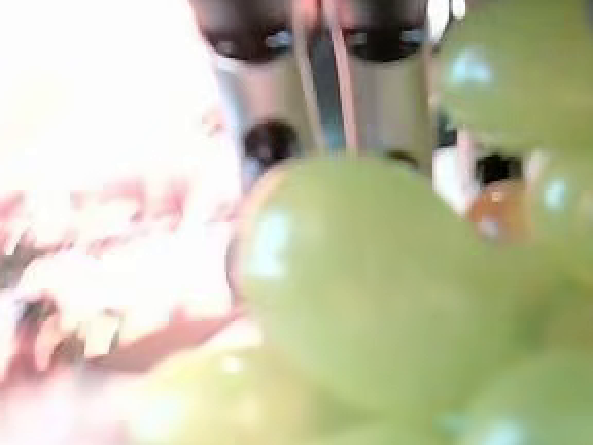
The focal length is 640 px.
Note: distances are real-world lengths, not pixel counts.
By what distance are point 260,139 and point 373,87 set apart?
0.078 ft

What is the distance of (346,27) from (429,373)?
2.87 inches

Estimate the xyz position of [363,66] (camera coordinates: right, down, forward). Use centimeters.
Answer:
(1.3, -2.8, 12.4)

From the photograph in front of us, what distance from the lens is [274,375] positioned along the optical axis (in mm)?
71

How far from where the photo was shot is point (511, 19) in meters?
0.077

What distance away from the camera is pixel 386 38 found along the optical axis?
0.118 metres

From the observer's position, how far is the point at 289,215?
0.226ft

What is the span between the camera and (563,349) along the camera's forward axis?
0.059 metres

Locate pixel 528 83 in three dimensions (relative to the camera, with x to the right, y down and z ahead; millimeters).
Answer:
(27, -16, 74)

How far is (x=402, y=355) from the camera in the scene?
62mm

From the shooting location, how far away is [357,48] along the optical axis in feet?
0.399

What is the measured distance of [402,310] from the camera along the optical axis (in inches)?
2.44

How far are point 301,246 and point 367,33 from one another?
64 millimetres

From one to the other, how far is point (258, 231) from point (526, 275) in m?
0.029

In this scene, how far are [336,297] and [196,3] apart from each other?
0.184 ft

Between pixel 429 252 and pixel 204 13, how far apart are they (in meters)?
0.058

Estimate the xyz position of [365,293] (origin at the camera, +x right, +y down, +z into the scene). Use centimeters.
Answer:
(0.7, 0.7, 6.3)

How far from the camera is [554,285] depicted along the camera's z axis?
6.8 cm
